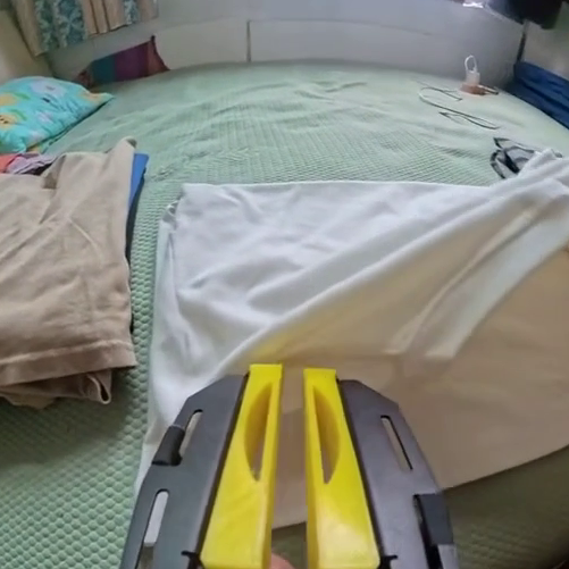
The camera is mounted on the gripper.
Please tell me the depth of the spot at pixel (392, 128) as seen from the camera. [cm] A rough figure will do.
65
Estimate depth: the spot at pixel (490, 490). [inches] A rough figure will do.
7
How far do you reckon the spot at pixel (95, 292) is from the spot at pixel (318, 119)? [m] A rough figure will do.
0.60
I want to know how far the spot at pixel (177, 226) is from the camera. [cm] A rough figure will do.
34
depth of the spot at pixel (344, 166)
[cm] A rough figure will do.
49
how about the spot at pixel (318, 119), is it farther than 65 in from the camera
no
